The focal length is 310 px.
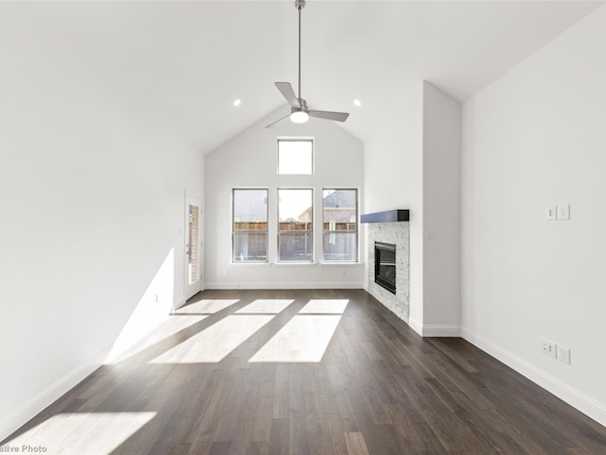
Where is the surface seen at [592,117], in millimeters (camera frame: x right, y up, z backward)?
(2046, 778, -2268)

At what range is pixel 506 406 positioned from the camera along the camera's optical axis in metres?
2.30

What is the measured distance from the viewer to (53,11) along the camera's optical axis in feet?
6.65

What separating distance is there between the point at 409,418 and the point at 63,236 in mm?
2879

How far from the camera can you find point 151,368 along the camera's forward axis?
2.82m

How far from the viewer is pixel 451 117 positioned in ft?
12.5

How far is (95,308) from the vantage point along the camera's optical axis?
2.70 meters

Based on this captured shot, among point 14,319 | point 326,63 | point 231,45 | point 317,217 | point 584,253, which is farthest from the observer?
point 317,217

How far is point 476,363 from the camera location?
3025 millimetres

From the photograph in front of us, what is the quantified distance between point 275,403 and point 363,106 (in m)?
4.49

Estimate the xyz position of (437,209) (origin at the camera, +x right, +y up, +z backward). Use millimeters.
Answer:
(1614, 219, -3787)

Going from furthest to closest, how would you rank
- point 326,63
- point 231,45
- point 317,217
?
point 317,217, point 326,63, point 231,45

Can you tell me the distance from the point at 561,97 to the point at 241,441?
11.2 ft

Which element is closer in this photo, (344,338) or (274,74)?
(344,338)

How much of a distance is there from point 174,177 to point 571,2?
4.68m

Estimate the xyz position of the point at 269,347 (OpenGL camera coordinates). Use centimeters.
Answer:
(-37, -132, -334)

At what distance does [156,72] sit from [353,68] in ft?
8.24

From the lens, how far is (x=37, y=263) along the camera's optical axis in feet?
6.74

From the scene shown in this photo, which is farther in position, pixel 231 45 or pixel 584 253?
pixel 231 45

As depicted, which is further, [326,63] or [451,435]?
[326,63]

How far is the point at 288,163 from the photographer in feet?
21.7

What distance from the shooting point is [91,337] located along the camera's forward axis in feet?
8.72

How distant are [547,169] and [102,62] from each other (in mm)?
3892
